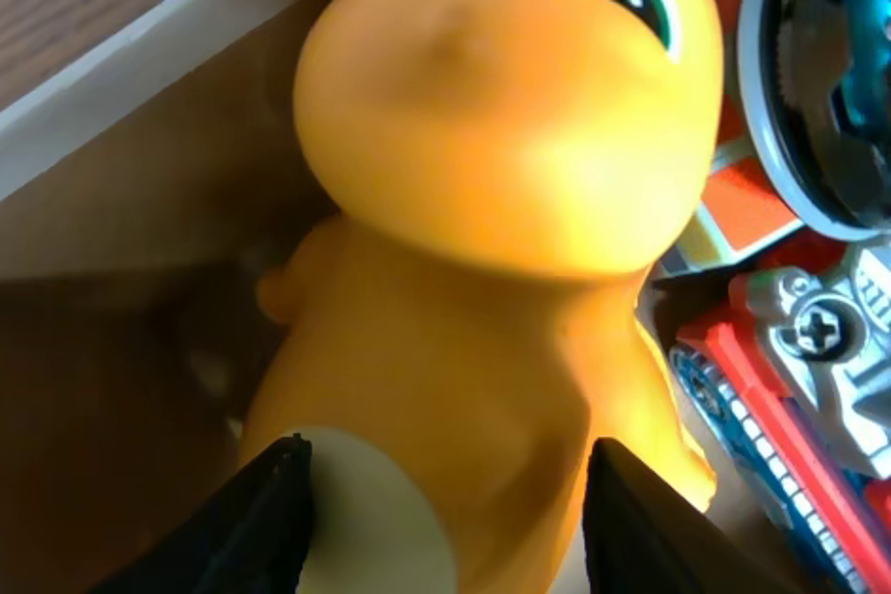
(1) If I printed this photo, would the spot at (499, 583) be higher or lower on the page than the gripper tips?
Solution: lower
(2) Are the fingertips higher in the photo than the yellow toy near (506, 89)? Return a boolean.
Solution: false
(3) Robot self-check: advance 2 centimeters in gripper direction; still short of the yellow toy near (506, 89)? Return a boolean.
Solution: false
